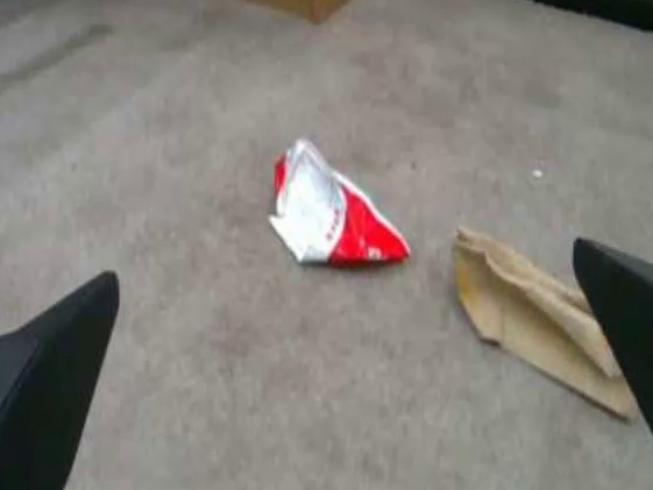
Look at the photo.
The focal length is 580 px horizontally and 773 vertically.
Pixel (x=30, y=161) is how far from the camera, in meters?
~0.673 m
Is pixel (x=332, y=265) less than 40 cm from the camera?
No
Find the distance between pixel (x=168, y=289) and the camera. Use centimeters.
~55.0 cm
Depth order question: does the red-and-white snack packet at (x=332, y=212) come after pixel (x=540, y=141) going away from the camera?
No
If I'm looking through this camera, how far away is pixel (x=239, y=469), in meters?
~0.432 m
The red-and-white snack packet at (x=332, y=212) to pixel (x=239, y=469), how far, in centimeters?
~22.4 cm
